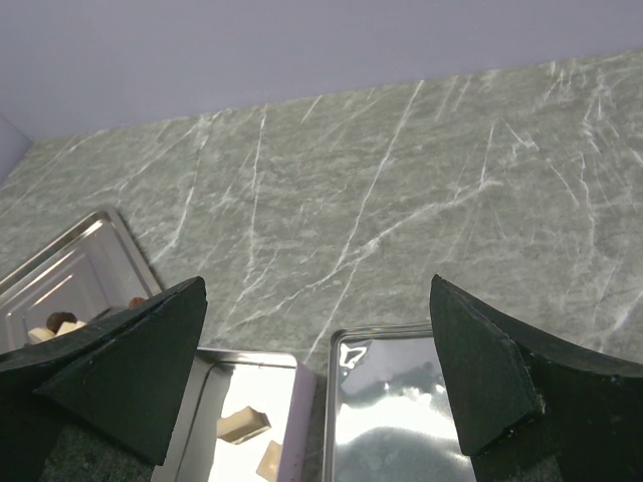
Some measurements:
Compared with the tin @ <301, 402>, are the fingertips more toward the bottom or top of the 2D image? The fingertips are closer to the top edge than the tin @ <301, 402>.
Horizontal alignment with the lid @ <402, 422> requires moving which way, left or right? Right for the lid @ <402, 422>.
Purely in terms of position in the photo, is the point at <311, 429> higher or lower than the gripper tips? In the photo, the point at <311, 429> appears lower than the gripper tips.
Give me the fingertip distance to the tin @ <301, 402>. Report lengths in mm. Roughly 205 mm.
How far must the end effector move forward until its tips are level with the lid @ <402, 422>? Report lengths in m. 0.008 m more.
